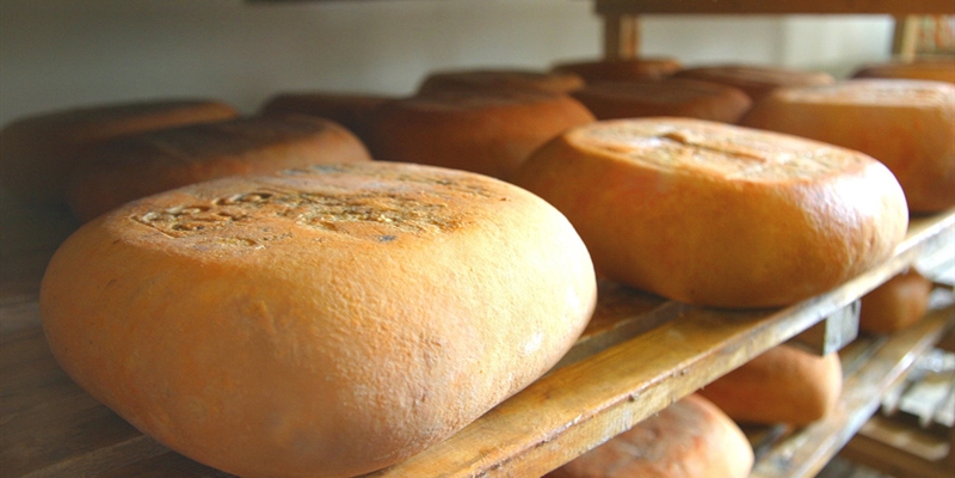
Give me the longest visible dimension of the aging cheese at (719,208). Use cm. 27.0
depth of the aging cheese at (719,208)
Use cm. 80.2
